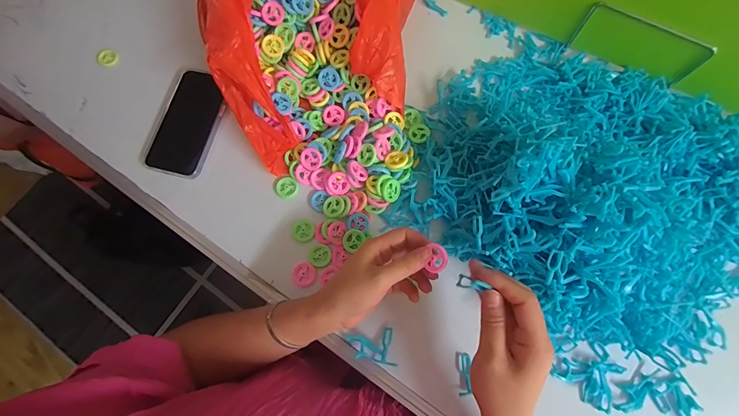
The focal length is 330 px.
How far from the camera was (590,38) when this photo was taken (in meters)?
0.462

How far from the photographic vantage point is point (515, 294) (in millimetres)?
281

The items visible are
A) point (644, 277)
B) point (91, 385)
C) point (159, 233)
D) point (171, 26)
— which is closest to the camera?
point (91, 385)

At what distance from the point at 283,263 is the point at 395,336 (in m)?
0.167

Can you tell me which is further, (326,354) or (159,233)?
(159,233)

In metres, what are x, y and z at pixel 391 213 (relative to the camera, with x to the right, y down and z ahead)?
(0.029, 0.007, 0.434)

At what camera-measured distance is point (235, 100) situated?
428mm

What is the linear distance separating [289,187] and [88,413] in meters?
0.290

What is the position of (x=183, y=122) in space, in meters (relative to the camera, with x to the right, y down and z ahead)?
(-0.266, -0.122, 0.475)

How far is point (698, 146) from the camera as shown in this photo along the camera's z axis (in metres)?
0.413

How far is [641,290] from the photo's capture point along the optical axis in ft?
1.120

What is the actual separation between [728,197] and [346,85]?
496 mm

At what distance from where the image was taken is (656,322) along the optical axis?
1.151 ft

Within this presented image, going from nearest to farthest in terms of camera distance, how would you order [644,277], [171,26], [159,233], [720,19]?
1. [644,277]
2. [720,19]
3. [171,26]
4. [159,233]

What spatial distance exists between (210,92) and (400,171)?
29.6cm

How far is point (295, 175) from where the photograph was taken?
1.473 ft

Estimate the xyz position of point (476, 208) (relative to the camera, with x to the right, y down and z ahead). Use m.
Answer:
(0.127, 0.000, 0.396)

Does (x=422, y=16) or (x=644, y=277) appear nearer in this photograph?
(x=644, y=277)

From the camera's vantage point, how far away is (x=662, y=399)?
36.9 centimetres

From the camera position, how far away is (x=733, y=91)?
17.88 inches

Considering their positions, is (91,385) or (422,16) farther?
(422,16)

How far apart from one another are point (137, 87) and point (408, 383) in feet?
2.079

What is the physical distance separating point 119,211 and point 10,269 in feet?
1.220
